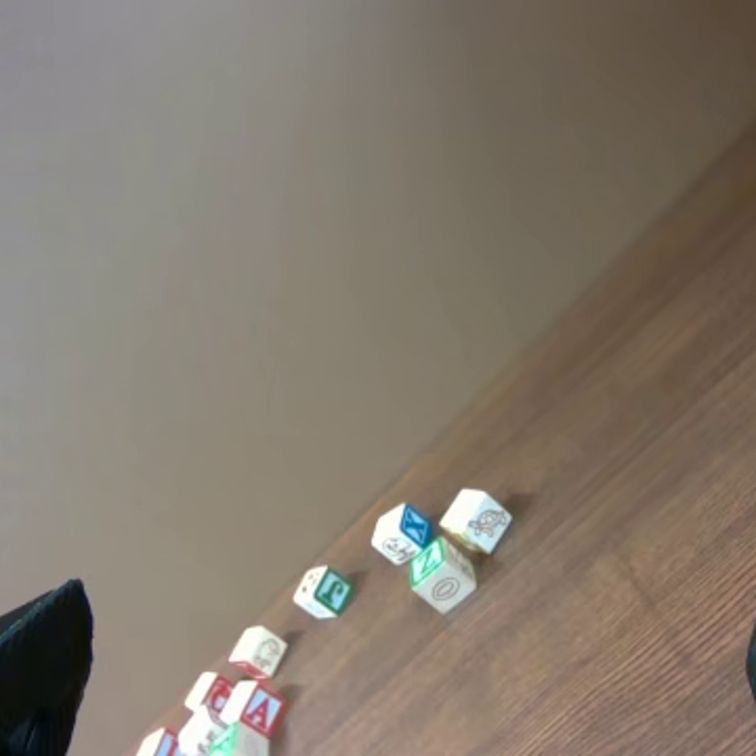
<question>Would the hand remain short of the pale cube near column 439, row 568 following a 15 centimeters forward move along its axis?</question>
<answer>yes</answer>
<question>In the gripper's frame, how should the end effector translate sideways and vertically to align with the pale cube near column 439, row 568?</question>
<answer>right: 1.0 centimeters and down: 21.7 centimeters</answer>
